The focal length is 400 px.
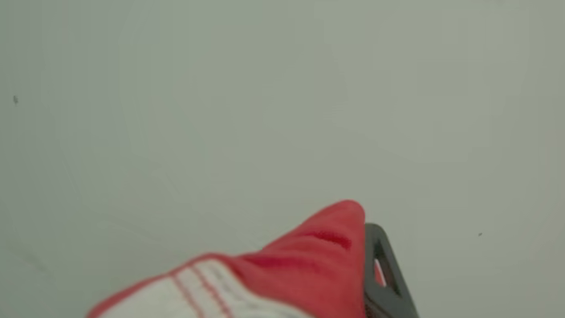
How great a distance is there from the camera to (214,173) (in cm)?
43.3

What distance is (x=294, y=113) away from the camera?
1.388ft

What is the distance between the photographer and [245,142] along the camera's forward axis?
428mm

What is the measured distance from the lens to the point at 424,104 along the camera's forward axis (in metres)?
0.422

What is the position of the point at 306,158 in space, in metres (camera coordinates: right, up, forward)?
(0.025, 0.000, 0.435)

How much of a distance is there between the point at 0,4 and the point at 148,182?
186mm

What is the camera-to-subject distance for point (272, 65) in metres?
0.411

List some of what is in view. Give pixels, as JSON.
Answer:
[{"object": "red garment", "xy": [322, 255]}]

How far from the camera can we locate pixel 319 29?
0.400 metres

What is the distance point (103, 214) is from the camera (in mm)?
437

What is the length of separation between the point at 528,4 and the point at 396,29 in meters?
0.144

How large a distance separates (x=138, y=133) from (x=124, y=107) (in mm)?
26

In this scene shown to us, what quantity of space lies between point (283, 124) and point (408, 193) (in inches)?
6.57

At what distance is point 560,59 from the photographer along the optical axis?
1.323ft

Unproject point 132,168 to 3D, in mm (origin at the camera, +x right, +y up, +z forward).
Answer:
(-148, -11, 426)
